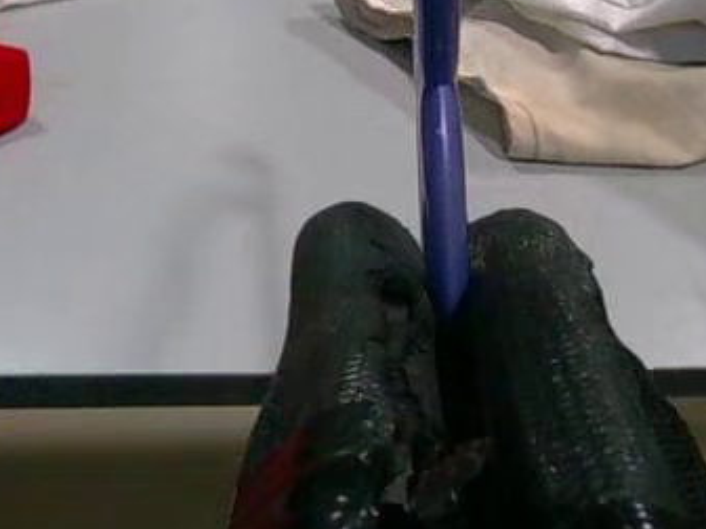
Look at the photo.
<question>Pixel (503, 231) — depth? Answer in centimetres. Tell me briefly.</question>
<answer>The depth is 8.6 cm.</answer>
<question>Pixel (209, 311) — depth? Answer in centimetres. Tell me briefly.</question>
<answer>The depth is 31.5 cm.</answer>
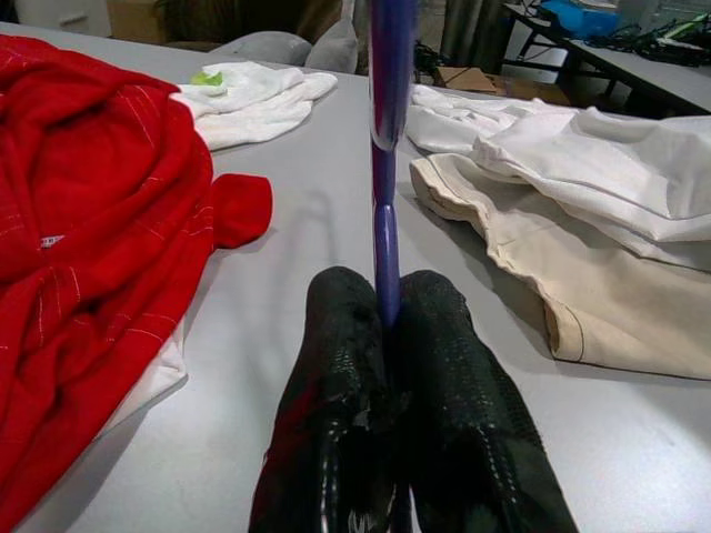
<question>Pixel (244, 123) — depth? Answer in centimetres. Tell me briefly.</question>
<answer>The depth is 44.6 cm.</answer>
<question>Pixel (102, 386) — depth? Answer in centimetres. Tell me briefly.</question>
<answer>The depth is 18.3 cm.</answer>
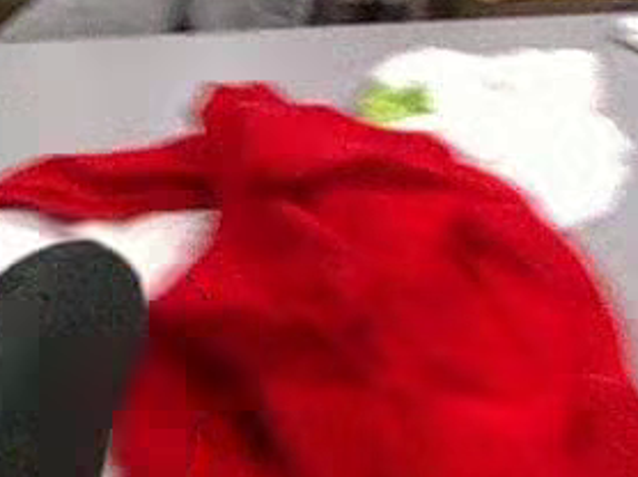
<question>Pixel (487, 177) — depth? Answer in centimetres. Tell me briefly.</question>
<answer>The depth is 36.8 cm.</answer>
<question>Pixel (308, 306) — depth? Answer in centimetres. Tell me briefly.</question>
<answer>The depth is 26.3 cm.</answer>
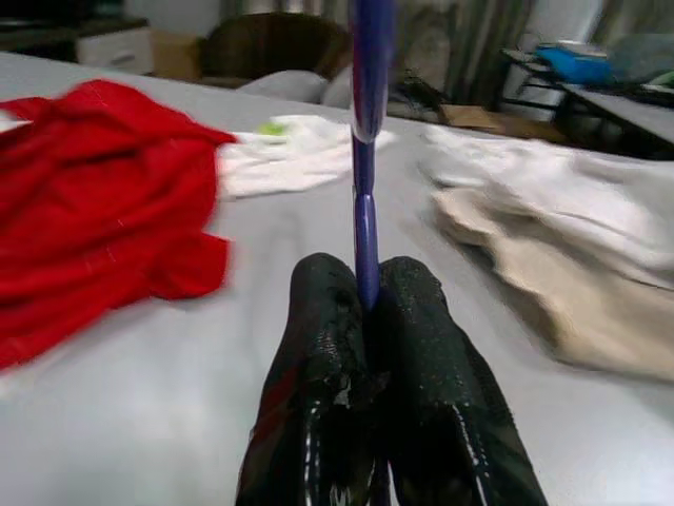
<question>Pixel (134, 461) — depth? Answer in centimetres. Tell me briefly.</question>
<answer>The depth is 19.5 cm.</answer>
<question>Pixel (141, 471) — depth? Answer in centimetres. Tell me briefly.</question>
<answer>The depth is 19.2 cm.</answer>
